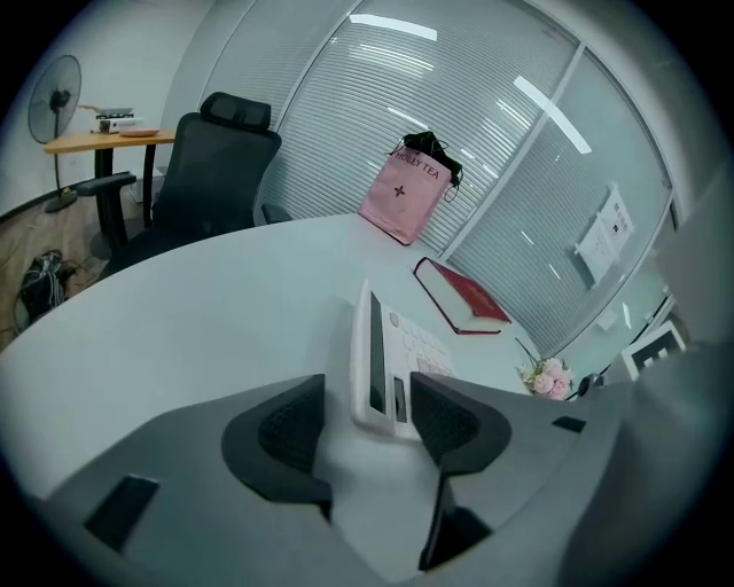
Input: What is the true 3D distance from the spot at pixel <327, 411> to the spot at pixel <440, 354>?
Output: About 10.9 cm
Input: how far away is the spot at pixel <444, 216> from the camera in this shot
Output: About 71.7 cm
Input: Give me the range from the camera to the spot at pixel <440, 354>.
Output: About 15.0 cm
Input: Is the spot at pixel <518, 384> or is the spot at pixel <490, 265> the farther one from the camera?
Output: The spot at pixel <490, 265>
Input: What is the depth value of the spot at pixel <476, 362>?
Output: About 25.6 cm
